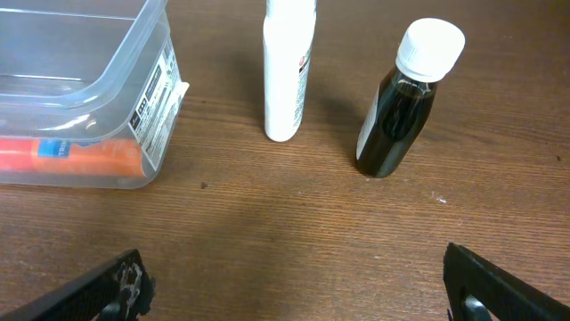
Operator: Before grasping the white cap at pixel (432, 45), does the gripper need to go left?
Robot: no
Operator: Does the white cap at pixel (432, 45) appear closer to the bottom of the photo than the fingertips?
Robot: no
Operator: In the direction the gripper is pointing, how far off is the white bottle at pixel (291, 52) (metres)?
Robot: 0.115 m
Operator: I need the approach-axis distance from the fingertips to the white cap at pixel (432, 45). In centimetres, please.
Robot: 8.9 cm
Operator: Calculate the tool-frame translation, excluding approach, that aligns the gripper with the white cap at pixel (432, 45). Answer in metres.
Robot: right by 0.077 m, then up by 0.063 m
